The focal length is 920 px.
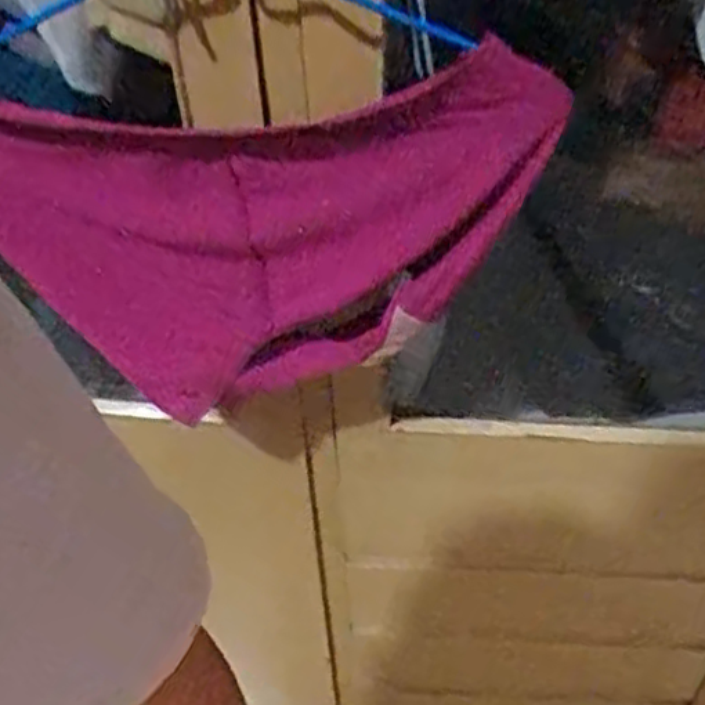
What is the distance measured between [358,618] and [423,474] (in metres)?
0.256

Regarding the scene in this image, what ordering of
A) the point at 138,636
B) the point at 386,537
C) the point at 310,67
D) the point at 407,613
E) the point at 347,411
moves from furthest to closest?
the point at 407,613 → the point at 386,537 → the point at 347,411 → the point at 310,67 → the point at 138,636

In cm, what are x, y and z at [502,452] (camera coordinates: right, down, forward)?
(13.0, 8.7, 78.5)

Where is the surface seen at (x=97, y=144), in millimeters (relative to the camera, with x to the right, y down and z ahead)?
(-153, -124, 579)

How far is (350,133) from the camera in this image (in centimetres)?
56.4

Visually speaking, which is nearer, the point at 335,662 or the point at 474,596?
the point at 474,596

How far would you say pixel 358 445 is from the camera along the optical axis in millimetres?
788

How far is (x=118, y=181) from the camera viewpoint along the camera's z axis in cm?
60.1

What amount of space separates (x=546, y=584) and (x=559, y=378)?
0.918ft

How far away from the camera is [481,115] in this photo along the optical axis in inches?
21.03

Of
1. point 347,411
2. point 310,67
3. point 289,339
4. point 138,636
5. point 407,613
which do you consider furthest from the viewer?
point 407,613

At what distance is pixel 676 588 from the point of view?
905 millimetres

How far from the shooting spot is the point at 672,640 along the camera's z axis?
3.176 ft

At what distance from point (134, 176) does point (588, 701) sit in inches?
32.36

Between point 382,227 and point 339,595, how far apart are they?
49.7cm

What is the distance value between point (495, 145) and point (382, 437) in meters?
0.313

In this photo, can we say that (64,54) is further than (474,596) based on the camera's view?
No

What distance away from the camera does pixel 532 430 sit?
767 mm

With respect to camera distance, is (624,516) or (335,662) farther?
(335,662)

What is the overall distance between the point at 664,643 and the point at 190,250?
0.692 metres

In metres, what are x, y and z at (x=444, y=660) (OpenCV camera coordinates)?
(0.111, 0.371, 1.079)

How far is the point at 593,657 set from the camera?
3.283 ft

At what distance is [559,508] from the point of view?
0.843 m
